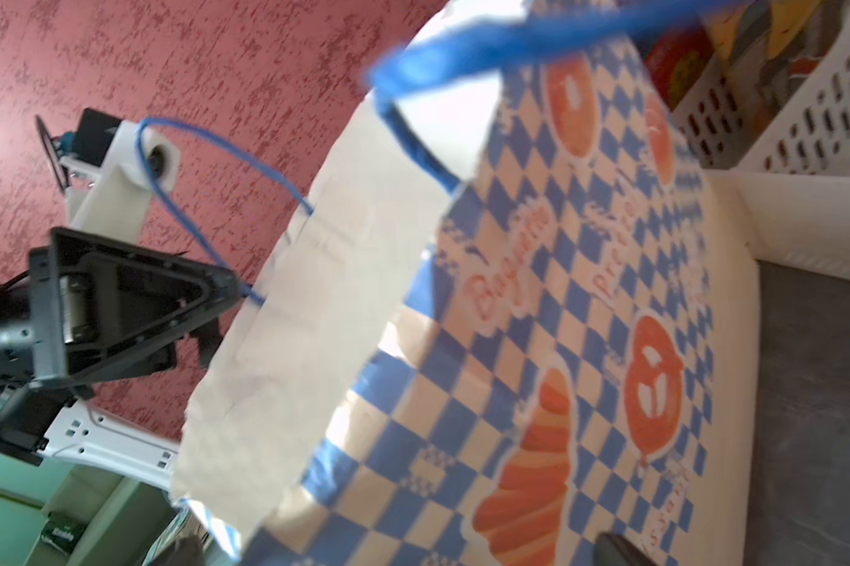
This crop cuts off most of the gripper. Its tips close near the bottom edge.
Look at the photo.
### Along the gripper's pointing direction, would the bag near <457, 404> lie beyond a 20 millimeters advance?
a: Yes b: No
a

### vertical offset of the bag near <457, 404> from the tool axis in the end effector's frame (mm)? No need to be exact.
19 millimeters up.

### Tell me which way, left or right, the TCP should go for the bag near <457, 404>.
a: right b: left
a

